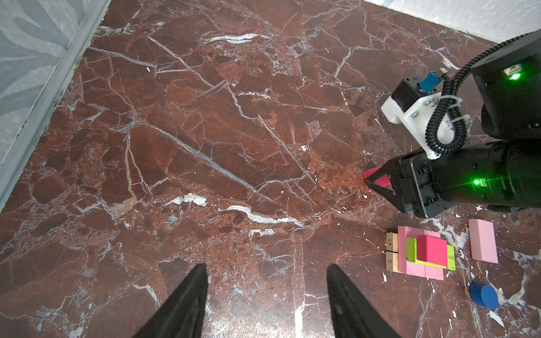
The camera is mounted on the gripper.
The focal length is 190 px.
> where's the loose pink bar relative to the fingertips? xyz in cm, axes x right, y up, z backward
(34.4, -5.9, -21.1)
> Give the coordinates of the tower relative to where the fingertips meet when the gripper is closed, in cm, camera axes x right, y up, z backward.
(19.8, -5.1, -15.0)
